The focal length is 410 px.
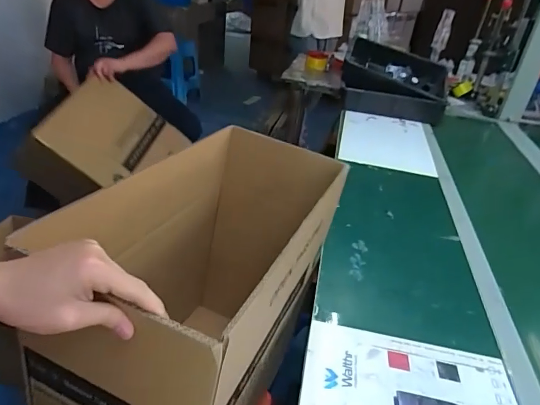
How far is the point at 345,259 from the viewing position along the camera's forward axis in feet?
2.61

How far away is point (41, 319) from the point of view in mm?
316

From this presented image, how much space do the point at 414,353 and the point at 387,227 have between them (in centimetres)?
34.9

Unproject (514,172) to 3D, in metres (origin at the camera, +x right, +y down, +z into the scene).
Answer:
(1.031, -0.126, 1.722)

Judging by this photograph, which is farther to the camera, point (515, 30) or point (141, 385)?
point (515, 30)

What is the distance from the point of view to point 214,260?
70.4 cm

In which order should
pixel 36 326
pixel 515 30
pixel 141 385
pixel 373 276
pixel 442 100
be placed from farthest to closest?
pixel 515 30 → pixel 442 100 → pixel 373 276 → pixel 141 385 → pixel 36 326

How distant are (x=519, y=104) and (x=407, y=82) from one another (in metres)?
0.52

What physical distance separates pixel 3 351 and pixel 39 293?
125.3cm

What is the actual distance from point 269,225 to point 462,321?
0.36m

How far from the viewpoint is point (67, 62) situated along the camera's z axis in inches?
76.41

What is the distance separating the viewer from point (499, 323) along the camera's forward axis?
0.69 meters

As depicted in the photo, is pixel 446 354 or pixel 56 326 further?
pixel 446 354

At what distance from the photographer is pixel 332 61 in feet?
6.77

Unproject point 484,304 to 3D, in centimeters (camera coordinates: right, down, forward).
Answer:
(38.0, 18.1, 72.2)

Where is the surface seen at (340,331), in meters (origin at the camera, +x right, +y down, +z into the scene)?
(0.112, 0.204, 0.648)

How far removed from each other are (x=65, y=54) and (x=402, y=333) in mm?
2032

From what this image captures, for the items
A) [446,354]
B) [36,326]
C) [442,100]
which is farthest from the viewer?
[442,100]

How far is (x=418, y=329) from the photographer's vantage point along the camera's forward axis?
66.6cm

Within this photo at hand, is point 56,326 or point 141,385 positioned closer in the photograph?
point 56,326

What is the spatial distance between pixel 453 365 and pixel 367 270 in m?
0.23

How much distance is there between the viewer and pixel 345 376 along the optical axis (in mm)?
576

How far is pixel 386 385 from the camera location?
1.874ft
